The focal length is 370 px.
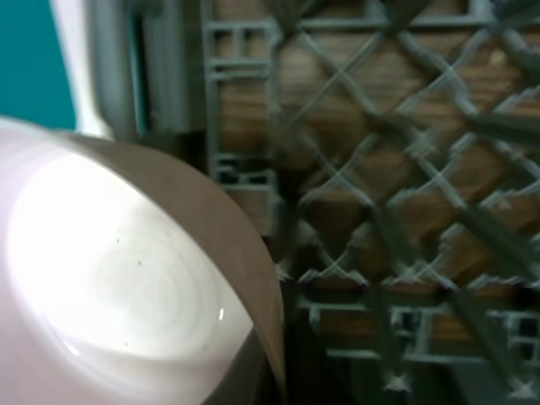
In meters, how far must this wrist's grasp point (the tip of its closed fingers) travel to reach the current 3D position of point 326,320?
0.166

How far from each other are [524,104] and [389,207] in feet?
0.301

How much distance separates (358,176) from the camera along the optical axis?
0.723 feet

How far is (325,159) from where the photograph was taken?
0.219 m

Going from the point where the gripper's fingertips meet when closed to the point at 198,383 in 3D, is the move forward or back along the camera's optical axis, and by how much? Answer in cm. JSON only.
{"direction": "forward", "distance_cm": 3.6}

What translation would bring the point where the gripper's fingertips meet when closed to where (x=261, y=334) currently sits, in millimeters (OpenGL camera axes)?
(-4, 8, 21)

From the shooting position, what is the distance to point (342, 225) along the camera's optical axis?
228mm

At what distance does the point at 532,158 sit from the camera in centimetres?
19.9

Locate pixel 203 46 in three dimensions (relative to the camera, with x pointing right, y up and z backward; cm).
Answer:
(-3.5, 8.3, -19.5)

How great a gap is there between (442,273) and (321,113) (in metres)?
0.126

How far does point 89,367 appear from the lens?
135mm

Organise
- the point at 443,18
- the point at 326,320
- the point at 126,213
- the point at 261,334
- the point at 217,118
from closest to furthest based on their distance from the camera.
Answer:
the point at 261,334, the point at 126,213, the point at 443,18, the point at 217,118, the point at 326,320

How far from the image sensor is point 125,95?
0.222 m

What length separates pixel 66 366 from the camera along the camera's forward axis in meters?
0.132

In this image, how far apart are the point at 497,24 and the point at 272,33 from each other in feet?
0.374

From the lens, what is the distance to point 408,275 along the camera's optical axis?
23.0 centimetres

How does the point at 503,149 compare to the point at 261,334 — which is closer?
the point at 261,334

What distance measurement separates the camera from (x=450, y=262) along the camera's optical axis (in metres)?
0.225

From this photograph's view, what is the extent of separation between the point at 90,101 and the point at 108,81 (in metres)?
0.017

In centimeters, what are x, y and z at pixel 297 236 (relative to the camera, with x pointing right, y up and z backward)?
(1.8, -2.1, -22.9)

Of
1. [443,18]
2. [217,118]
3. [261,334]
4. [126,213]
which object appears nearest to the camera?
[261,334]

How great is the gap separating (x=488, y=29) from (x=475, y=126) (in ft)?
0.164

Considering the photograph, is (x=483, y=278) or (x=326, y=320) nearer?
(x=483, y=278)

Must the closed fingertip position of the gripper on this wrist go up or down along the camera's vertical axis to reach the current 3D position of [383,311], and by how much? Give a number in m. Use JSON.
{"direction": "down", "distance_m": 0.032}

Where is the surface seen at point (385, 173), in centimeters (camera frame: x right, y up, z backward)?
(7.0, 1.7, -21.8)

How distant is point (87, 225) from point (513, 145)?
21.6 centimetres

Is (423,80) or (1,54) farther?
(1,54)
